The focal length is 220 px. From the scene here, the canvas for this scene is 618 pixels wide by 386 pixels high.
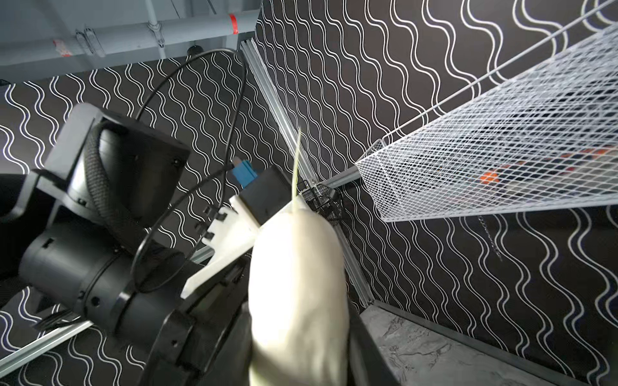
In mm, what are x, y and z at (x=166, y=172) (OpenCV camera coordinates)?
(-89, -9, 146)

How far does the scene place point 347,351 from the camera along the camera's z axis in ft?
0.227

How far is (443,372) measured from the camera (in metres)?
0.405

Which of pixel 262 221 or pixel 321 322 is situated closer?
pixel 321 322

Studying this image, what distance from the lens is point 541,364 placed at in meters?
0.365

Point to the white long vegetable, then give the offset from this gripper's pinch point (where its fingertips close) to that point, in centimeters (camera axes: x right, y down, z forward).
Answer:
[298, 283], offset (0.1, -2.2, -2.6)

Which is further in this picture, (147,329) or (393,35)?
(393,35)

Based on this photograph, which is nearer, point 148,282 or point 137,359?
point 148,282

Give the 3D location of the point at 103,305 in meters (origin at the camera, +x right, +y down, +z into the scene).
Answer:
(-0.116, 0.066, 0.129)

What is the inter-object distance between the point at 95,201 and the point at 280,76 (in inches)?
27.28

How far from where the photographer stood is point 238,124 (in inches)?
28.52

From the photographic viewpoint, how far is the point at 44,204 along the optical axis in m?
0.143

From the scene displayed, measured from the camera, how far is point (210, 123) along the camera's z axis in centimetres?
68.7

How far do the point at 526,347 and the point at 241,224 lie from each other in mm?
549

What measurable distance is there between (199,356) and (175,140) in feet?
0.420

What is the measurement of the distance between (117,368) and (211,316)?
0.632 meters

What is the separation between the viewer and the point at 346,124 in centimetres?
55.4

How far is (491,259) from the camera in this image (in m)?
0.378
